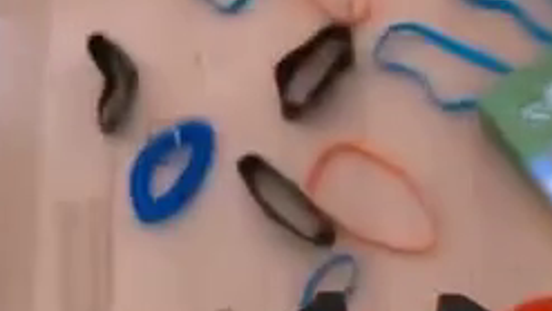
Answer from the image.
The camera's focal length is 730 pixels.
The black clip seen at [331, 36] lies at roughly 0.38 metres from the camera.
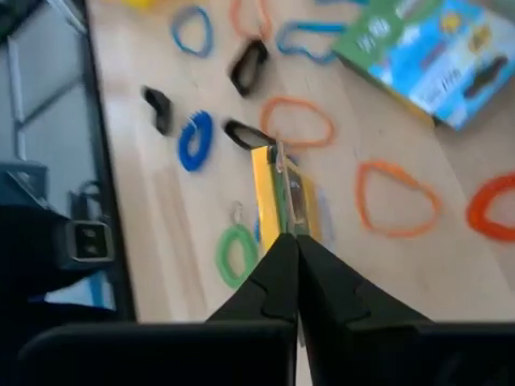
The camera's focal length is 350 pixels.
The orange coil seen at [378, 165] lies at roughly 0.27 metres from the camera.
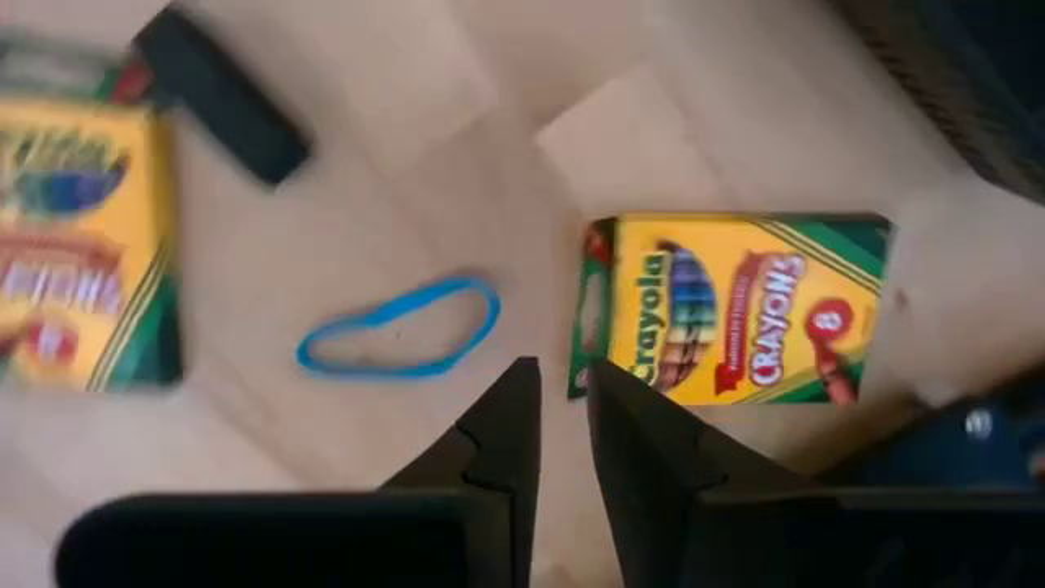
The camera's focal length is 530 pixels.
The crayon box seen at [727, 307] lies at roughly 0.19 metres from the camera.
